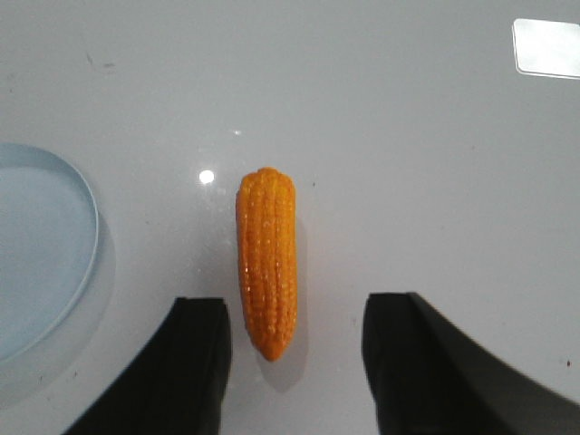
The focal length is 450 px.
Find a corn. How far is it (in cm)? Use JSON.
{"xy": [266, 195], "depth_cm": 32.7}
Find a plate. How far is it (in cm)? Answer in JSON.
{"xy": [49, 217], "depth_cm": 36.6}
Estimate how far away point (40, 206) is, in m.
0.371
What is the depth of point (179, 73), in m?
0.436
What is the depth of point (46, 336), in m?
0.324
